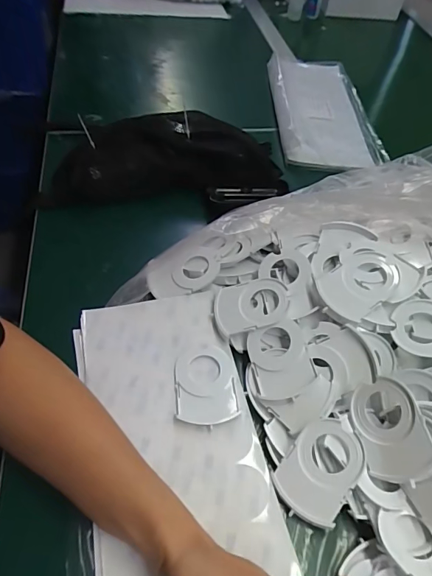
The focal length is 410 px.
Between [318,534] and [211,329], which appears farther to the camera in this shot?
[211,329]

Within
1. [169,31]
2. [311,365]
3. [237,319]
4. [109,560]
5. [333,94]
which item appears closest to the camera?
[109,560]

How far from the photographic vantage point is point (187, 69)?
2.861ft

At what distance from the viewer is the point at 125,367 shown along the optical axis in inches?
15.51

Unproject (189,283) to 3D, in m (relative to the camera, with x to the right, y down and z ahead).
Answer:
(-0.028, -0.004, 0.446)

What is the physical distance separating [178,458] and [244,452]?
0.182 feet

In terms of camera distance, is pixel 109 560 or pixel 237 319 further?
pixel 237 319

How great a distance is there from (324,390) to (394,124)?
1.477m

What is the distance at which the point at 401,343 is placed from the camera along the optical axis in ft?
1.210

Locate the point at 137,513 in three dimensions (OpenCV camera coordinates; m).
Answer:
(-0.052, 0.149, 0.275)

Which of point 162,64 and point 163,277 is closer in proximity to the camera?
point 163,277

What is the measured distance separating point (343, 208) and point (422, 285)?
0.121 metres

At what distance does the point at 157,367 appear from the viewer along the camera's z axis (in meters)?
0.397

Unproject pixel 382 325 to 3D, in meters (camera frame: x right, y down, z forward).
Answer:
(0.153, 0.034, 0.378)

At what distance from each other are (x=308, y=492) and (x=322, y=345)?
0.126 metres

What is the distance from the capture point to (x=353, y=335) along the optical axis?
38.1 cm

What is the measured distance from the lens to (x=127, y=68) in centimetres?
84.7

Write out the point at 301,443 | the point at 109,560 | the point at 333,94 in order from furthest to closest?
the point at 333,94, the point at 301,443, the point at 109,560

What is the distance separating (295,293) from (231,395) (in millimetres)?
120

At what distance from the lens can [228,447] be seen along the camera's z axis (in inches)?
13.96

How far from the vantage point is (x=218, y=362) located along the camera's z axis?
1.324 feet

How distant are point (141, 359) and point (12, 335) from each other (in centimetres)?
11.7

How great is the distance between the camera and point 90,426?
305 mm
